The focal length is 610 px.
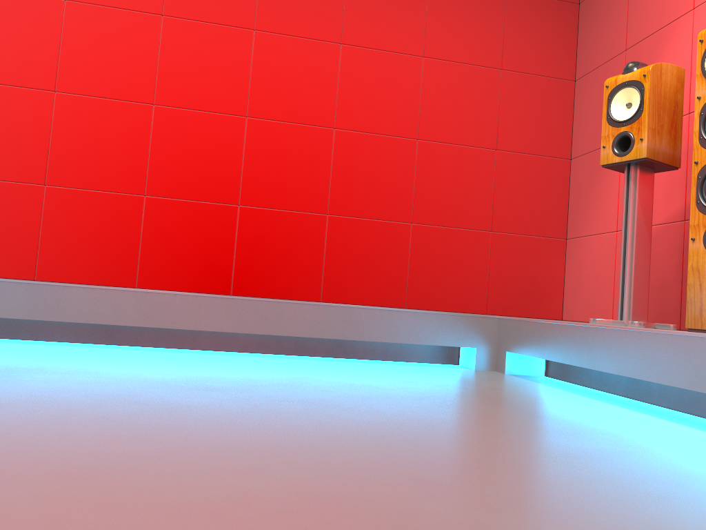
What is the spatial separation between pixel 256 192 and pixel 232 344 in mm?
1001

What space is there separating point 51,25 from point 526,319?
9.32 ft

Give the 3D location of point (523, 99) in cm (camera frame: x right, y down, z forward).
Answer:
(105, -102, 376)

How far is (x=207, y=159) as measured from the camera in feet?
11.0

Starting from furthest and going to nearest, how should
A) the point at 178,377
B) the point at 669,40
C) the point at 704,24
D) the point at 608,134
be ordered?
the point at 669,40 > the point at 704,24 > the point at 608,134 > the point at 178,377

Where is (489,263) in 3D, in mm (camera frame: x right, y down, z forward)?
(818, -10, 3674)

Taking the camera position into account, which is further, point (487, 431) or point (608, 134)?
point (608, 134)

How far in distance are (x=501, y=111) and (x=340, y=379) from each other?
2326 mm

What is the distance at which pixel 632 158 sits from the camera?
7.75 ft

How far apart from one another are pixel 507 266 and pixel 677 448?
7.88ft

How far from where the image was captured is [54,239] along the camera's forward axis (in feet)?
10.5

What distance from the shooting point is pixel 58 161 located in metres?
3.21

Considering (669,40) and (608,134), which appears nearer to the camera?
(608,134)

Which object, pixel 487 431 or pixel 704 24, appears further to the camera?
pixel 704 24

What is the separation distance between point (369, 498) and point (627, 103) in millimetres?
2154

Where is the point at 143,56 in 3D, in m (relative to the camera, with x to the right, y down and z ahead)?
(-1.14, -1.13, 3.32)

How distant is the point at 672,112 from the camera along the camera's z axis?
7.89 ft

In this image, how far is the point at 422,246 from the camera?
3.59 m

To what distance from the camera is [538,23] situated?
3.81m

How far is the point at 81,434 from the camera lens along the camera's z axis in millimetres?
1063

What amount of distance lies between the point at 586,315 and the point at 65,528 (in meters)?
3.29

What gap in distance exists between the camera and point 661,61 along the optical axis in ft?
10.0

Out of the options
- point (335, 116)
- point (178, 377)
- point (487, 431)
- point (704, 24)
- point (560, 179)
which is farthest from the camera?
point (560, 179)
